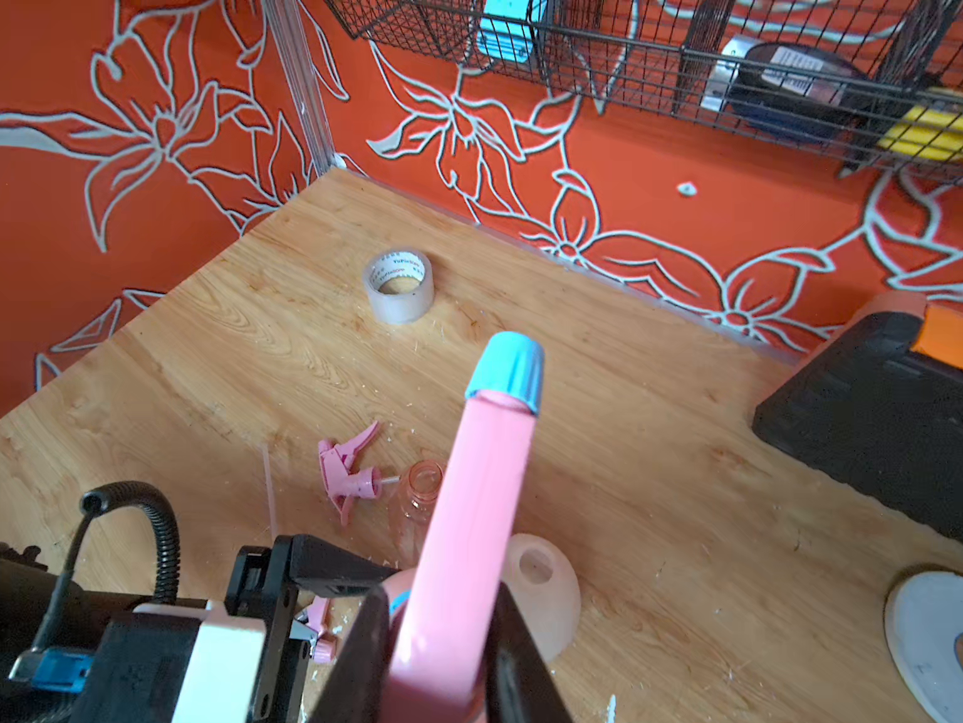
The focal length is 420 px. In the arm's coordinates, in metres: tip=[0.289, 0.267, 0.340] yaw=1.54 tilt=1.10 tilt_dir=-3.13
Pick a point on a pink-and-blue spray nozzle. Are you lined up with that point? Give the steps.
Pink-and-blue spray nozzle: pixel (478, 481)
Going straight down, the gripper lands at: (441, 607)
Gap right in the image ≈ 0.010 m
Gap up in the image ≈ 0.015 m
Image right, in the arm's axes = (cos(yaw), sin(yaw)) = (cos(1.54), sin(1.54)) = (0.031, 1.000)
Image up, in the arm's axes = (-sin(yaw), cos(yaw)) = (-1.000, 0.031)
Move = gap right * image right + gap up * image up = 0.010 * (0.031, 1.000) + 0.015 * (-1.000, 0.031) = (-0.015, 0.010) m
Target = tip + move = (0.289, 0.267) + (-0.015, 0.010) = (0.274, 0.277) m
Length of the move = sqrt((-0.015)^2 + 0.010^2) = 0.018 m
Lined up (within 0.02 m)? 0.018 < 0.02, so yes
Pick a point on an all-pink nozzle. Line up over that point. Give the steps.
All-pink nozzle: pixel (341, 474)
Going straight down, the gripper lands at: (441, 607)
Gap right in the image ≈ -0.130 m
Gap up in the image ≈ 0.165 m
Image right, in the arm's axes = (cos(yaw), sin(yaw)) = (cos(1.54), sin(1.54)) = (0.031, 1.000)
Image up, in the arm's axes = (-sin(yaw), cos(yaw)) = (-1.000, 0.031)
Move = gap right * image right + gap up * image up = -0.130 * (0.031, 1.000) + 0.165 * (-1.000, 0.031) = (-0.169, -0.125) m
Target = tip + move = (0.289, 0.267) + (-0.169, -0.125) = (0.120, 0.142) m
Length of the move = sqrt((-0.169)^2 + (-0.125)^2) = 0.210 m
Lined up to begin with (within 0.02 m)? 0.210 >= 0.02, so no
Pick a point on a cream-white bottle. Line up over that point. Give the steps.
Cream-white bottle: pixel (540, 587)
Going straight down, the gripper lands at: (441, 607)
Gap right in the image ≈ 0.049 m
Gap up in the image ≈ 0.039 m
Image right, in the arm's axes = (cos(yaw), sin(yaw)) = (cos(1.54), sin(1.54)) = (0.031, 1.000)
Image up, in the arm's axes = (-sin(yaw), cos(yaw)) = (-1.000, 0.031)
Move = gap right * image right + gap up * image up = 0.049 * (0.031, 1.000) + 0.039 * (-1.000, 0.031) = (-0.037, 0.050) m
Target = tip + move = (0.289, 0.267) + (-0.037, 0.050) = (0.252, 0.317) m
Length of the move = sqrt((-0.037)^2 + 0.050^2) = 0.062 m
Lined up to begin with (within 0.02 m)? 0.062 >= 0.02, so no
